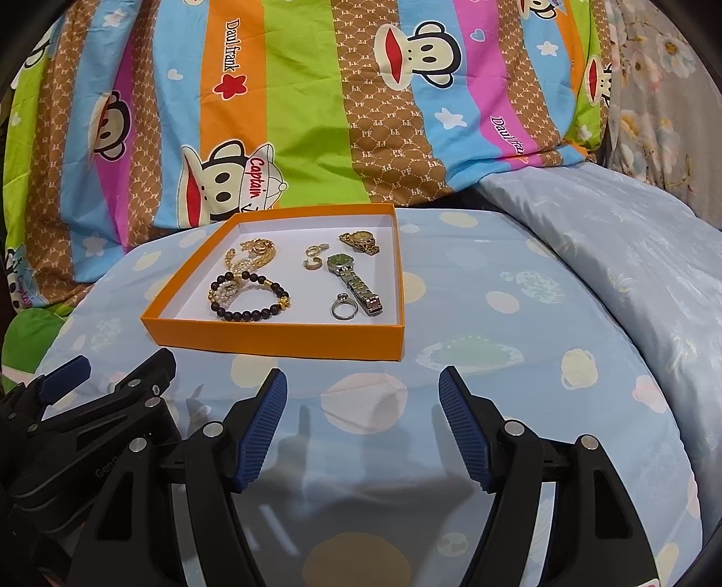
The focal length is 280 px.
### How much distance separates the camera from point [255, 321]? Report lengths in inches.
8.4 in

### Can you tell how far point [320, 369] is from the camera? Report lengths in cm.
17.6 cm

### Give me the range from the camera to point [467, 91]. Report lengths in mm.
444 mm

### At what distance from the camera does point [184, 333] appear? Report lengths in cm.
17.9 cm

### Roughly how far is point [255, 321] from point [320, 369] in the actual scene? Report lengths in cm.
7.6 cm

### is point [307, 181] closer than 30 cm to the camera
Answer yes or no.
No

